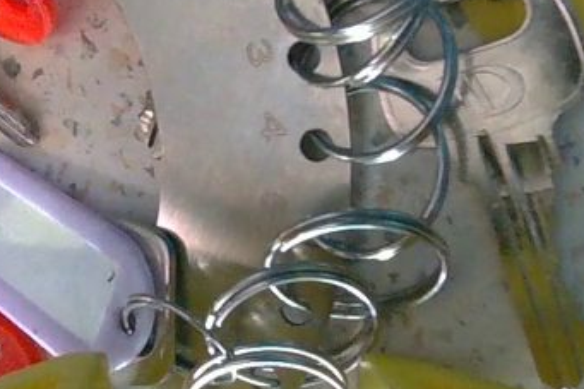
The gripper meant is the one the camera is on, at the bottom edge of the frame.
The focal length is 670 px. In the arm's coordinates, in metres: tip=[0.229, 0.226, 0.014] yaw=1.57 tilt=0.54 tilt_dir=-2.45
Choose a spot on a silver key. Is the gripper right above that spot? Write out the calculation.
Silver key: at (521, 163)
Going straight down, the gripper lands at: (235, 384)
Gap right in the image ~ 0.037 m
Gap up in the image ~ 0.031 m
Image right, in the arm's axes = (cos(yaw), sin(yaw)) = (cos(1.57), sin(1.57)) = (0.001, 1.000)
Image up, in the arm's axes = (-sin(yaw), cos(yaw)) = (-1.000, 0.001)
Move = gap right * image right + gap up * image up = 0.037 * (0.001, 1.000) + 0.031 * (-1.000, 0.001) = (-0.031, 0.037) m
New position = tip + move = (0.229, 0.226) + (-0.031, 0.037) = (0.198, 0.263) m
Distance to move = sqrt((-0.031)**2 + 0.037**2) = 0.048 m
Lined up (within 0.02 m)? 0.048 >= 0.02, so no
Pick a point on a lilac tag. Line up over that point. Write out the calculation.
Lilac tag: at (43, 257)
Going straight down, the gripper lands at: (235, 384)
Gap right in the image ~ -0.031 m
Gap up in the image ~ 0.016 m
Image right, in the arm's axes = (cos(yaw), sin(yaw)) = (cos(1.57), sin(1.57)) = (0.001, 1.000)
Image up, in the arm's axes = (-sin(yaw), cos(yaw)) = (-1.000, 0.001)
Move = gap right * image right + gap up * image up = -0.031 * (0.001, 1.000) + 0.016 * (-1.000, 0.001) = (-0.016, -0.031) m
New position = tip + move = (0.229, 0.226) + (-0.016, -0.031) = (0.213, 0.195) m
Distance to move = sqrt((-0.016)**2 + (-0.031)**2) = 0.035 m
Lined up already (within 0.02 m)? 0.035 >= 0.02, so no
